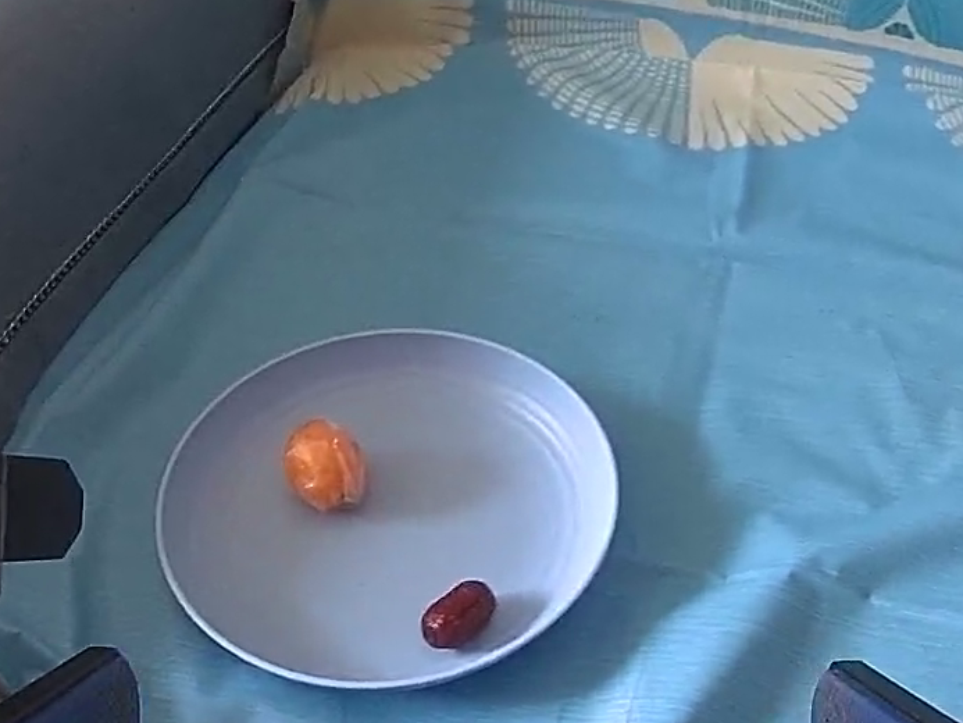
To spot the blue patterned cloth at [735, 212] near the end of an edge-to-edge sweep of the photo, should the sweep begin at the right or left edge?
Left.

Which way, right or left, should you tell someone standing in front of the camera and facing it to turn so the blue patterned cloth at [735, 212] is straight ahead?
Left.

